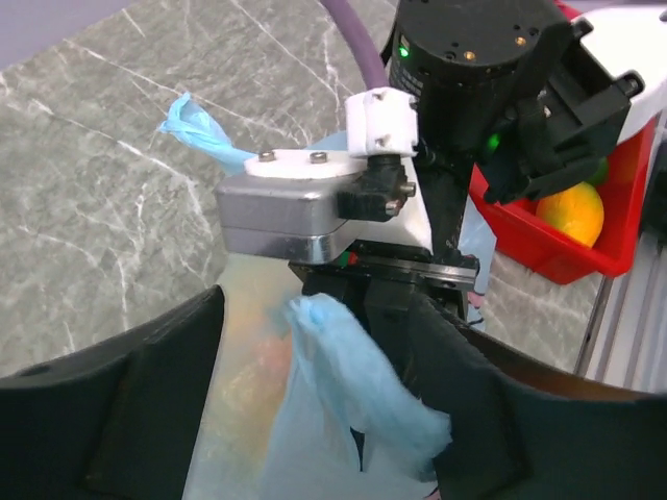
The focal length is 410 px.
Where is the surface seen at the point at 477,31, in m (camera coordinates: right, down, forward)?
(0.055, -0.083, 0.153)

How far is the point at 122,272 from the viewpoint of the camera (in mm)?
378

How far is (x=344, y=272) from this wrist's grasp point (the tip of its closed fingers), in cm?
2.4

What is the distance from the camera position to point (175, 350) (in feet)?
0.350

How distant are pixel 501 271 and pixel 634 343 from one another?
0.532 feet

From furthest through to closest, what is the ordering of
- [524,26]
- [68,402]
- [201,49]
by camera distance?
[201,49]
[524,26]
[68,402]

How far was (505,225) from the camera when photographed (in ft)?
1.369

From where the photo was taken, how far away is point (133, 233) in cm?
39.8

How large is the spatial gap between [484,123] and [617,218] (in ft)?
1.145

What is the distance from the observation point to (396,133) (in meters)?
0.124

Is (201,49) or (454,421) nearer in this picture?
(454,421)

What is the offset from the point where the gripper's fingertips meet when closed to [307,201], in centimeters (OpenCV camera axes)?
(-0.1, -3.2, -3.4)

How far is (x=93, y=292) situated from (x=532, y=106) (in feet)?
1.215

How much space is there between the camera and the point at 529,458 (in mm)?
61

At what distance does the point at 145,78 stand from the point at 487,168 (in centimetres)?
43.6

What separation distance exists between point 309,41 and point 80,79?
0.987 ft

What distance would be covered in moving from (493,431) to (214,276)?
1.148 ft

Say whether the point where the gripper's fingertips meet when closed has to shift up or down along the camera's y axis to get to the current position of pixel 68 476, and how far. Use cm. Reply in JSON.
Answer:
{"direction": "down", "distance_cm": 2.0}

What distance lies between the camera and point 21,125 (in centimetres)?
43.2

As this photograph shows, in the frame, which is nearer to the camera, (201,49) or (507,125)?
(507,125)

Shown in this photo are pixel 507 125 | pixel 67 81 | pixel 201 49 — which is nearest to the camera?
pixel 507 125

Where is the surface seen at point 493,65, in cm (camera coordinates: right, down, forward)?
(5.9, -6.8, 14.8)

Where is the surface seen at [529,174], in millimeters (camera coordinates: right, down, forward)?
(108, -43, 221)

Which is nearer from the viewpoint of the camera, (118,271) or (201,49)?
(118,271)

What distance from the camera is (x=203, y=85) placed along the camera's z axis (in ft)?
1.656

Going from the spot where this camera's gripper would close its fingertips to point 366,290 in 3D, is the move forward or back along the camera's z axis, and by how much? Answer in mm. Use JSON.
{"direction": "forward", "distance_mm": 25}

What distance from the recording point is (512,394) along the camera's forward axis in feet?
0.217
